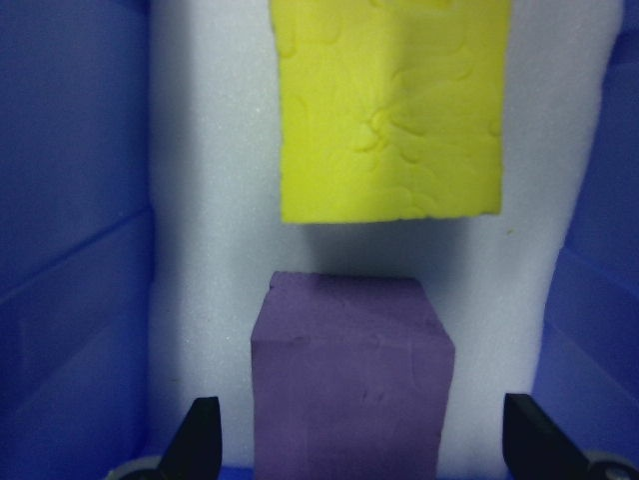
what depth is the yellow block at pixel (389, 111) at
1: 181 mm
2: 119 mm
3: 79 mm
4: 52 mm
2

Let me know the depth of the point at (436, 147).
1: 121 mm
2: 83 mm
1

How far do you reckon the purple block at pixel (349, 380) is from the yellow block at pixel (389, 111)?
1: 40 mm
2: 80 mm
2

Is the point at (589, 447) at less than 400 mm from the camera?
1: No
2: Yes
2

